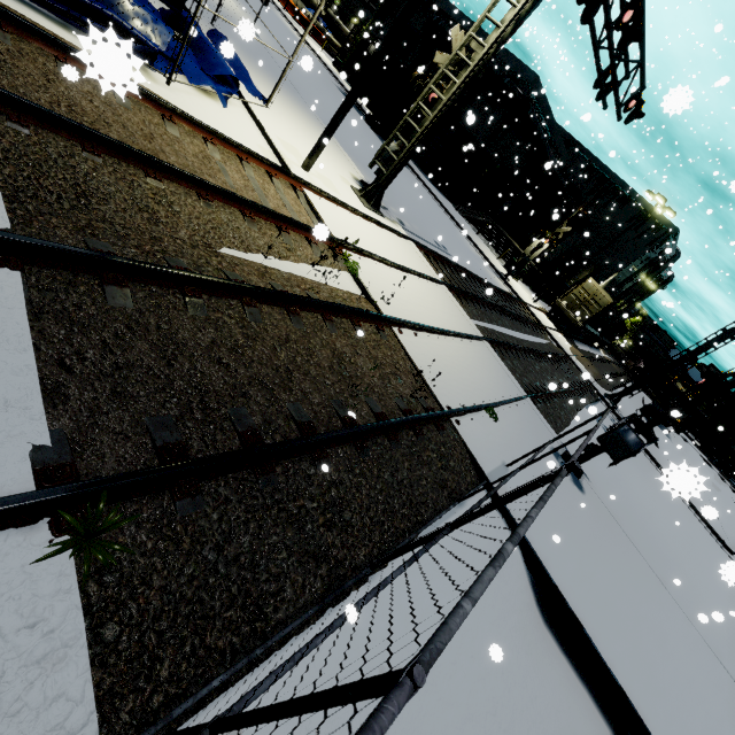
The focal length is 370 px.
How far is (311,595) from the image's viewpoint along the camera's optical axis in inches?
117

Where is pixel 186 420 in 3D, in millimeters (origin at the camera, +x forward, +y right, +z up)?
(3066, -1509, -446)

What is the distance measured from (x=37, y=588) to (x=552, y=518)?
7182 mm

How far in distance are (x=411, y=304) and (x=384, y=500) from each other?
5.57 m

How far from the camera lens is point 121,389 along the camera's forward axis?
286cm

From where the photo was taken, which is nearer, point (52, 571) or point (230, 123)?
point (52, 571)

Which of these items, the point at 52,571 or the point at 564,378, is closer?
the point at 52,571

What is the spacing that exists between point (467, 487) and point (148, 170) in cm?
630

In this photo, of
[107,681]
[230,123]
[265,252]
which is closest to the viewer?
[107,681]

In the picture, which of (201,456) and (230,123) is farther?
(230,123)

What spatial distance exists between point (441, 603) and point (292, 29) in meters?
52.1

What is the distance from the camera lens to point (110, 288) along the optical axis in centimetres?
331

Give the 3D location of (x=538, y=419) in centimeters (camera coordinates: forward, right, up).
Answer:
(998, 463, -142)

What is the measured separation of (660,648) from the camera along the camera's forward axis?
6434 millimetres

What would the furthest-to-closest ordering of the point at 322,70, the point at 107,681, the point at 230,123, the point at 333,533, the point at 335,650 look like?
the point at 322,70
the point at 230,123
the point at 333,533
the point at 335,650
the point at 107,681

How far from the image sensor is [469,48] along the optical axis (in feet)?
102

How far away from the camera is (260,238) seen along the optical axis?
19.6 ft

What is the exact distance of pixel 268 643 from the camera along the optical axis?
2.52m

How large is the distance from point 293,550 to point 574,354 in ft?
90.6

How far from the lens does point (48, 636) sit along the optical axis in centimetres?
183

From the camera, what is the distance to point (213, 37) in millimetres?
11516

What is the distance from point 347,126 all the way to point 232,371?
906 inches

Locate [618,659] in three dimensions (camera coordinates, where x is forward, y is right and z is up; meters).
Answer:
(5.27, 3.60, -4.19)
